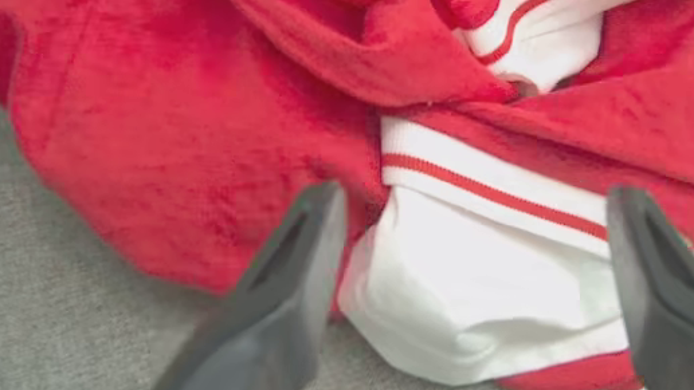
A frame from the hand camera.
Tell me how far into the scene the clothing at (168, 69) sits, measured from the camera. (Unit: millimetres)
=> The clothing at (168, 69) sits about 165 mm away.
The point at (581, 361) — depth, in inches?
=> Somewhere near 7.3 in.
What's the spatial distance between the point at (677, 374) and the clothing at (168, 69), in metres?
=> It's about 0.132 m.
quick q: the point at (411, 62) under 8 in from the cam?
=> yes
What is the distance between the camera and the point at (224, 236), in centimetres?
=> Estimated at 16.2 cm.
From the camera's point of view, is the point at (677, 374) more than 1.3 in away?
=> yes
